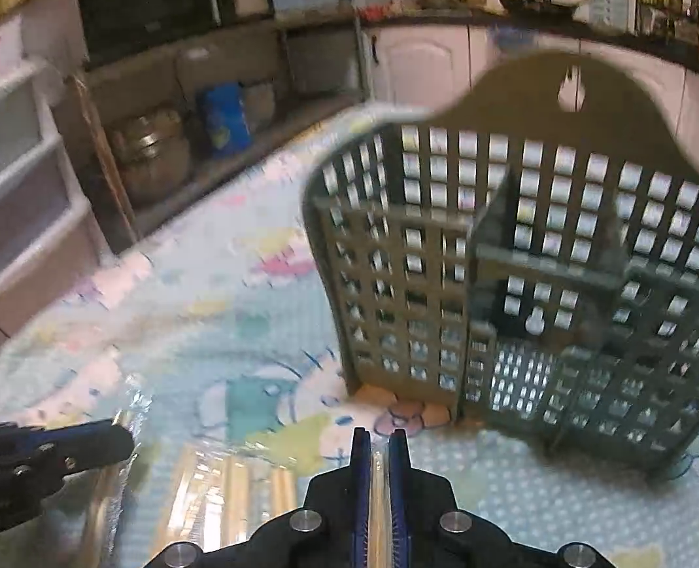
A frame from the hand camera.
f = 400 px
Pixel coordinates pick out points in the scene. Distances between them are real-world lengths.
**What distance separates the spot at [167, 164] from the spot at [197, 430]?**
approx. 0.788 m

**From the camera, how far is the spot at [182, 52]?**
approx. 0.770 m

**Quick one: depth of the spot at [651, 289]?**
approx. 0.096 m

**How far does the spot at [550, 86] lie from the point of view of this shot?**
approx. 0.138 m

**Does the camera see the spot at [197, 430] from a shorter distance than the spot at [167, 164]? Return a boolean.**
true

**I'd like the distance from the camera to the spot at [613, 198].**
approx. 0.147 m

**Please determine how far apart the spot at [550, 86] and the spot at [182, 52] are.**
approx. 0.918 m

